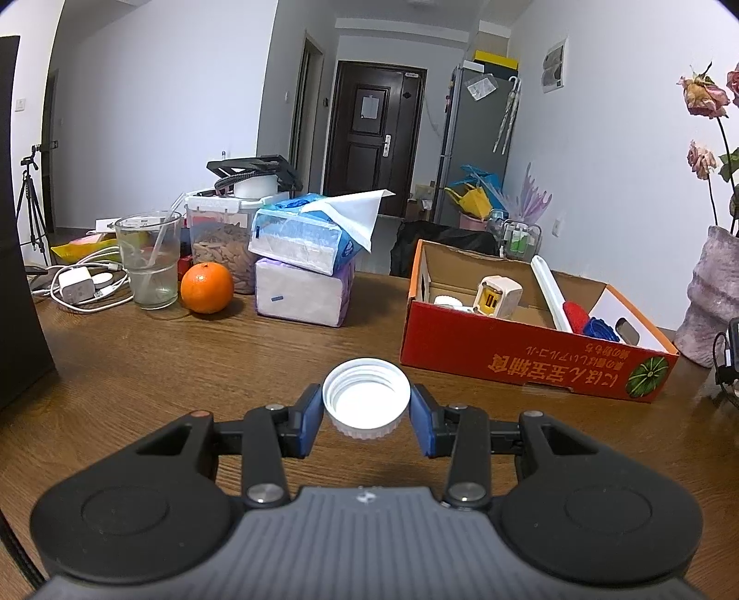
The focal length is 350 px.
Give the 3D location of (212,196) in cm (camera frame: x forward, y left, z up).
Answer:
(41.2, 20.8, 14.8)

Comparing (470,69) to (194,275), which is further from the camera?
(470,69)

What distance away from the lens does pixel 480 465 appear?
70 mm

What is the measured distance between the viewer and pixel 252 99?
2.137 metres

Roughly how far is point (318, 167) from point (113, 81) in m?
2.755

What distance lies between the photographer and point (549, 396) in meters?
0.309

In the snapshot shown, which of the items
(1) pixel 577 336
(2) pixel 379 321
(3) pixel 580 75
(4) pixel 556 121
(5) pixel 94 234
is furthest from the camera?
(4) pixel 556 121

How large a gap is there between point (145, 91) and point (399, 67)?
122.82 inches

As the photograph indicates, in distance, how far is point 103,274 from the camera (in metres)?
0.408

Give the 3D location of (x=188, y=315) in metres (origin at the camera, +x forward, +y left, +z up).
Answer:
(0.365, 0.210, -0.009)

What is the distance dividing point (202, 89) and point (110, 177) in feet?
4.184

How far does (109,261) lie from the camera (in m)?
0.437

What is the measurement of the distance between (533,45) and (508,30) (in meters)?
0.969

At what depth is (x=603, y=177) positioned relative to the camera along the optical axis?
46.59 inches

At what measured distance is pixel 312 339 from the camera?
0.359m

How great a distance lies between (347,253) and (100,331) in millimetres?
298

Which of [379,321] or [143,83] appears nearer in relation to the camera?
[379,321]

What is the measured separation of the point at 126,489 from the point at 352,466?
0.188 meters

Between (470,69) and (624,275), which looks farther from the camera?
(470,69)

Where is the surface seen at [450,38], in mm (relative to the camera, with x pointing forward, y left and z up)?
(3272, -1026, 3378)

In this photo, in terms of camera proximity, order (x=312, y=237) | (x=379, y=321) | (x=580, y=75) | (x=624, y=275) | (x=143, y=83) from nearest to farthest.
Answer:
1. (x=312, y=237)
2. (x=379, y=321)
3. (x=624, y=275)
4. (x=580, y=75)
5. (x=143, y=83)

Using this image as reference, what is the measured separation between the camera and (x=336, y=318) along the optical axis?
381mm

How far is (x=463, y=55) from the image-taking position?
3489mm
